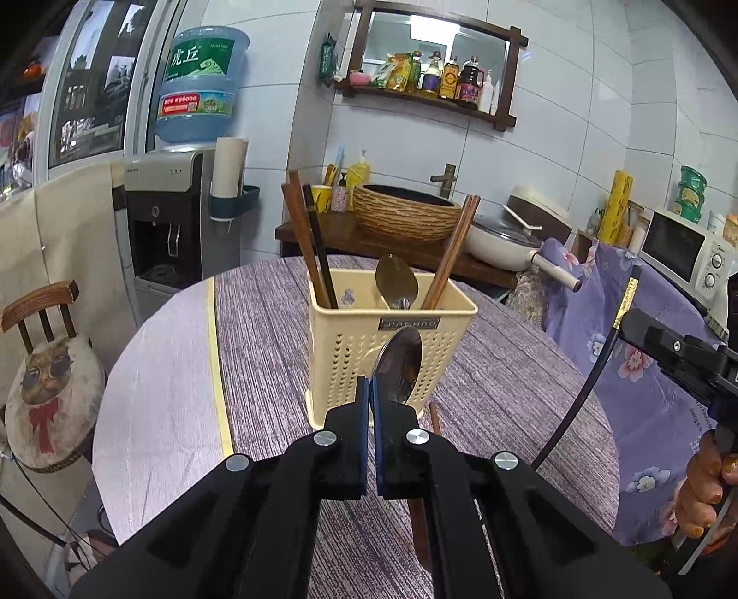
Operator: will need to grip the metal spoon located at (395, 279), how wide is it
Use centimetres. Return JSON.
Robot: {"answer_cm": 3.5}
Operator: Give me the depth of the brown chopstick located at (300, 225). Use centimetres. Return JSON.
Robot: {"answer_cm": 21.2}
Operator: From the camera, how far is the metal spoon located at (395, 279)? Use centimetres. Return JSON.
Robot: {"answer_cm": 25.4}
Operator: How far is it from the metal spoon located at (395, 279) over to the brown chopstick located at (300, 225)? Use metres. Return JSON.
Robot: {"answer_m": 0.097}
